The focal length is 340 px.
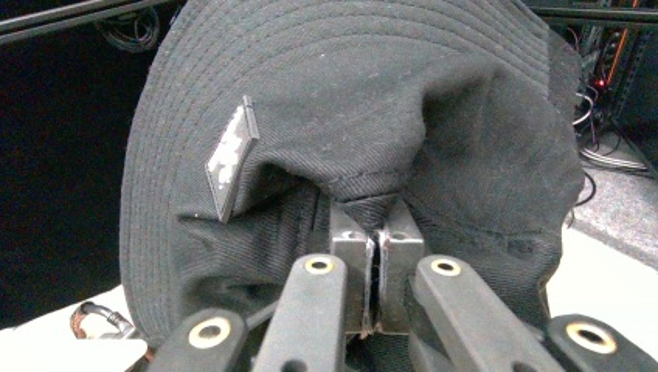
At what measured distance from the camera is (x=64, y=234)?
105.3 cm

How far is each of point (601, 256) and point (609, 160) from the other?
4.576ft

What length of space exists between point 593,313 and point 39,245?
135.7 cm

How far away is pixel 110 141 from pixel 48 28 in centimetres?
33.6

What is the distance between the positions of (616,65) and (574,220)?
0.746m

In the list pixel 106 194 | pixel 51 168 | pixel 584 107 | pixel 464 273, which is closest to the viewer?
pixel 464 273

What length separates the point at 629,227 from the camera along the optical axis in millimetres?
1218

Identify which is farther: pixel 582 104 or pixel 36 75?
pixel 582 104

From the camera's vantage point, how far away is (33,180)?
0.944m

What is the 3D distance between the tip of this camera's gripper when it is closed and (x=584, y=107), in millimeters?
1744

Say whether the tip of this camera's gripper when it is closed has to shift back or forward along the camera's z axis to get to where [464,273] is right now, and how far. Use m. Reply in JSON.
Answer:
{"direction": "back", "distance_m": 0.043}

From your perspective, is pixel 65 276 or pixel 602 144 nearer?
pixel 65 276

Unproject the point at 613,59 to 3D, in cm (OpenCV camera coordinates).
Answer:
(122.8, -54.4, 144.2)

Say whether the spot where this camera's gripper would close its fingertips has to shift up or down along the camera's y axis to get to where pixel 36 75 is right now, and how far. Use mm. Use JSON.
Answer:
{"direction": "up", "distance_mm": 285}

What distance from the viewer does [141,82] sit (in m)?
0.981

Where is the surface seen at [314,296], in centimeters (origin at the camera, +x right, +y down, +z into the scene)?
(-0.3, 2.1, 6.3)

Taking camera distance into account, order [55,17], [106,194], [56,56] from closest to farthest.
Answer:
1. [55,17]
2. [56,56]
3. [106,194]

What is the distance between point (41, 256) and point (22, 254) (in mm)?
44

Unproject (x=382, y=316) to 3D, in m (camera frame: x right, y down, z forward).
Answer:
(0.013, 0.032, 0.082)

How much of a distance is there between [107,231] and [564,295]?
4.105ft

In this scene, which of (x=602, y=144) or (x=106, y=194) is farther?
(x=602, y=144)

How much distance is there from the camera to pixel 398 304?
0.265ft

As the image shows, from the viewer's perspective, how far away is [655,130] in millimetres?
1356

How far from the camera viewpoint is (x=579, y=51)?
1.426 meters

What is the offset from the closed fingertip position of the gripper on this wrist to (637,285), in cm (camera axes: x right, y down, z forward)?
(35.2, 11.1, 28.0)

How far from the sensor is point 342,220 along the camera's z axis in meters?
0.086

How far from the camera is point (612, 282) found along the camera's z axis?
1.310ft
